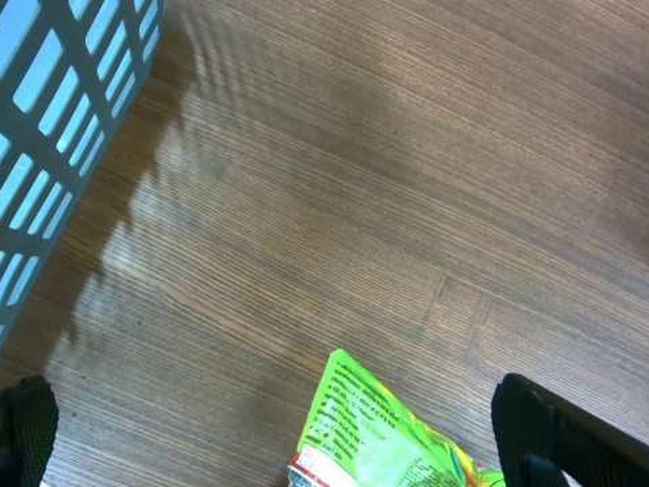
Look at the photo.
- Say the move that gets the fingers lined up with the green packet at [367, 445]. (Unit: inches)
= right: 2.0; down: 5.5
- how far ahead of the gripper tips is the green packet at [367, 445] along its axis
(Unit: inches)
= 4.1
